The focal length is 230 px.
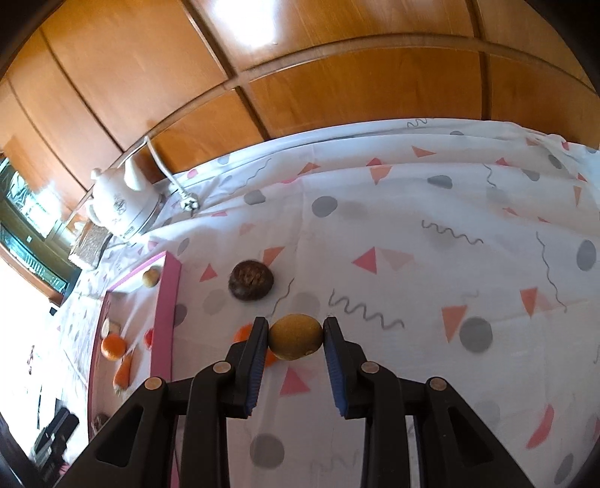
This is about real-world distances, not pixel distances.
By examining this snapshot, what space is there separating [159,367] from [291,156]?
1.092ft

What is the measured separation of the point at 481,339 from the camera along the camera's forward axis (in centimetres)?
12.6

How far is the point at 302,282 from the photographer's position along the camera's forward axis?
0.719 feet

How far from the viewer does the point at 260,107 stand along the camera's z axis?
1.043 ft

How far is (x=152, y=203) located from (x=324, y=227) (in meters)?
0.42

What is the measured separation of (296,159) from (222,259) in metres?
0.19

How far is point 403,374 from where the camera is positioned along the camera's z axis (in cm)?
14.0

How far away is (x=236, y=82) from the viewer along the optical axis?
0.928 ft

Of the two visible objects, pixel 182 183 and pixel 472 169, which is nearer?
pixel 472 169

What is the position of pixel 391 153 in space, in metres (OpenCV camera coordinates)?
(0.132, -0.148, 0.270)

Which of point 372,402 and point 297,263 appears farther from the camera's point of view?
point 297,263

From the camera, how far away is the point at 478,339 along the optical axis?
0.418ft

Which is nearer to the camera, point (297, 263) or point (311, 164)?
point (297, 263)

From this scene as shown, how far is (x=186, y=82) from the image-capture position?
0.900ft

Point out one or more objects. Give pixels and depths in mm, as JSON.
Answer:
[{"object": "dark fruit", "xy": [251, 280], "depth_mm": 214}, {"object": "tan longan", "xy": [296, 337], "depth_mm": 109}, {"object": "tray", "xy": [167, 319], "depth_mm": 233}]

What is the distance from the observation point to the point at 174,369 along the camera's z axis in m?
0.21

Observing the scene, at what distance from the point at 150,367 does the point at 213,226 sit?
0.20 m

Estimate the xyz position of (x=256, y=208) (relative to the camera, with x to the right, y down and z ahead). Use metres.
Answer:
(-0.049, -0.069, 0.291)
